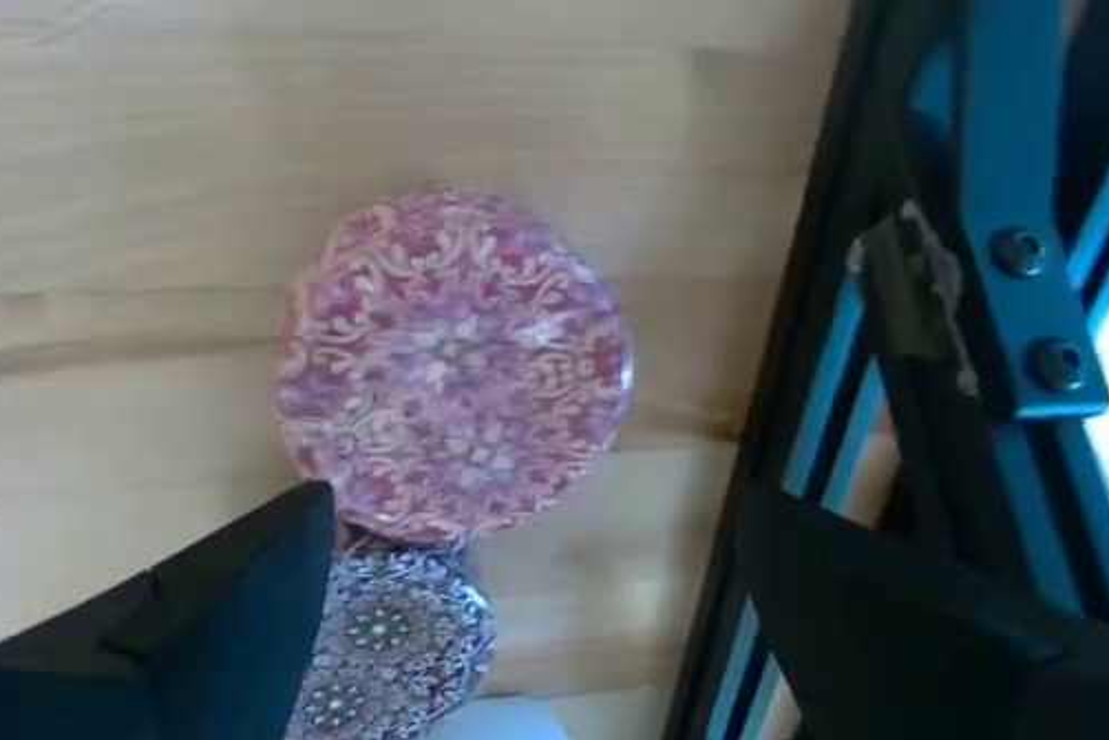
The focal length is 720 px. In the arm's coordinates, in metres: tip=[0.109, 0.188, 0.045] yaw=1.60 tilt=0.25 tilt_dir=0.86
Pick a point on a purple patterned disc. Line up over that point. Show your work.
Purple patterned disc: pixel (403, 648)
Where the gripper would land: (514, 440)
Offset right in the picture ≈ -0.022 m
Offset up in the picture ≈ -0.049 m
Picture right, in the arm's axes = (cos(yaw), sin(yaw)) = (cos(1.60), sin(1.60)) = (-0.029, 1.000)
Picture up, in the arm's axes = (-sin(yaw), cos(yaw)) = (-1.000, -0.029)
Move = offset right · picture right + offset up · picture up = -0.022 · (-0.029, 1.000) + (-0.049) · (-1.000, -0.029) = (0.050, -0.021) m
New position = tip + move = (0.109, 0.188) + (0.050, -0.021) = (0.159, 0.167) m
Length of the move = √(0.050² + (-0.021)²) = 0.054 m
Already lined up (within 0.02 m)? 0.054 ≥ 0.02, so no
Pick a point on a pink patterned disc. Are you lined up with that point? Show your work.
Pink patterned disc: pixel (453, 394)
Where the gripper would land: (514, 440)
Offset right in the picture ≈ -0.011 m
Offset up in the picture ≈ 0.009 m
Picture right, in the arm's axes = (cos(yaw), sin(yaw)) = (cos(1.60), sin(1.60)) = (-0.029, 1.000)
Picture up, in the arm's axes = (-sin(yaw), cos(yaw)) = (-1.000, -0.029)
Move = offset right · picture right + offset up · picture up = -0.011 · (-0.029, 1.000) + 0.009 · (-1.000, -0.029) = (-0.009, -0.011) m
New position = tip + move = (0.109, 0.188) + (-0.009, -0.011) = (0.100, 0.177) m
Length of the move = √((-0.009)² + (-0.011)²) = 0.014 m
Lined up (within 0.02 m)? 0.014 < 0.02, so yes
